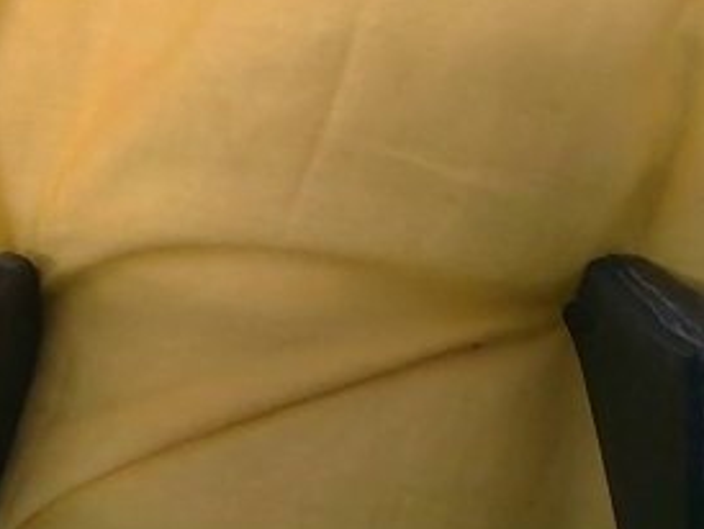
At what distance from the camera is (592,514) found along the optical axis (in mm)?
147

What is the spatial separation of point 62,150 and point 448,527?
0.074m

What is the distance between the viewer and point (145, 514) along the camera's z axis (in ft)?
0.443

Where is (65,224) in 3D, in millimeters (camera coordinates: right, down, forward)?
(-39, -6, 140)

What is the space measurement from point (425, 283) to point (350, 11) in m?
0.038

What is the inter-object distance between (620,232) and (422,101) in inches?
1.35

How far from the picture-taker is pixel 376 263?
137mm

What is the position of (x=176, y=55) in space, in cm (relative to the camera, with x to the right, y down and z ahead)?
(-2.4, -2.9, 13.9)

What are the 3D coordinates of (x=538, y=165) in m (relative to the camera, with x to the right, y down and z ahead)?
(0.025, -0.014, 0.137)

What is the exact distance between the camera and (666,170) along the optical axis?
0.142 m

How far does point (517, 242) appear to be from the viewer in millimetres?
140

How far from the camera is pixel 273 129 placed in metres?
0.134

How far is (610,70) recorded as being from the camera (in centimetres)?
13.6

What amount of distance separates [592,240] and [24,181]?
8.1 cm

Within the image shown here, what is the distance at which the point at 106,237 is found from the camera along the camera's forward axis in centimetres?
13.7

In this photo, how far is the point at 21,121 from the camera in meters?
0.144
